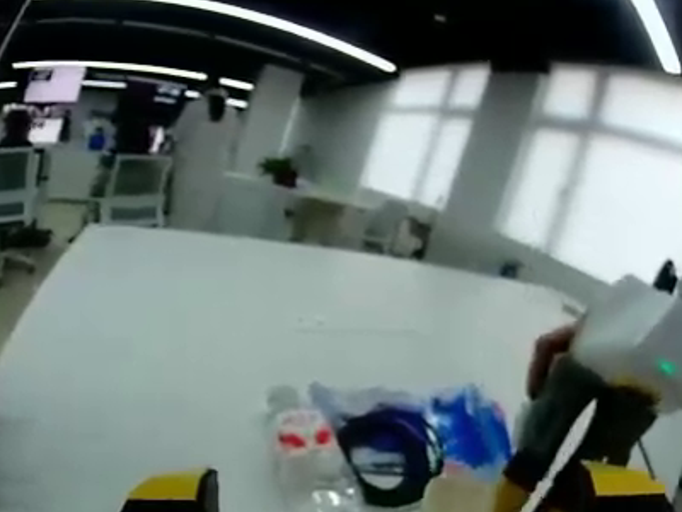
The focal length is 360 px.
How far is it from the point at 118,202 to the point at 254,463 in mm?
2364

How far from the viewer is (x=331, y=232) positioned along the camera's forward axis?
11.712ft

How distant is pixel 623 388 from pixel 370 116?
5138 millimetres

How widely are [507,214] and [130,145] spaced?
3.05 m

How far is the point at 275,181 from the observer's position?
366.6cm

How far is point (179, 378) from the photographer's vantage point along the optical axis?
1.230ft

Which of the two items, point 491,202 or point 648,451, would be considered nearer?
point 648,451

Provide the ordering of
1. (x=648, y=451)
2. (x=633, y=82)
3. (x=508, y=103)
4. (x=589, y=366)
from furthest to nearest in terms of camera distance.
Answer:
(x=508, y=103)
(x=633, y=82)
(x=648, y=451)
(x=589, y=366)

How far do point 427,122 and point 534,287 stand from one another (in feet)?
8.90

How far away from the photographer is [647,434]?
455mm

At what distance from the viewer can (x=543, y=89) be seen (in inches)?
105.49

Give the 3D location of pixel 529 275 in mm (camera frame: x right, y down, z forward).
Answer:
(1490, 118, 2608)

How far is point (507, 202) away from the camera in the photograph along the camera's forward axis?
289.5 cm

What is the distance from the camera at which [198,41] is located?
4.45 m

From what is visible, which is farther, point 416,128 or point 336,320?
point 416,128

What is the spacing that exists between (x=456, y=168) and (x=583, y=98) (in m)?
1.47

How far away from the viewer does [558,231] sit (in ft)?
8.03

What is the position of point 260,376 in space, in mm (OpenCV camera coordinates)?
(-103, 145, 424)

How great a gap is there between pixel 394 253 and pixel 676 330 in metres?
3.15

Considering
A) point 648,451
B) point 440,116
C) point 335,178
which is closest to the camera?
point 648,451

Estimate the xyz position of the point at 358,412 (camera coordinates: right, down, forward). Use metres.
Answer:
(0.018, 0.172, 0.375)

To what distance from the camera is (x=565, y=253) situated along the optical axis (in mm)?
2376

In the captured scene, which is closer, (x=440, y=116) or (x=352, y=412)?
(x=352, y=412)
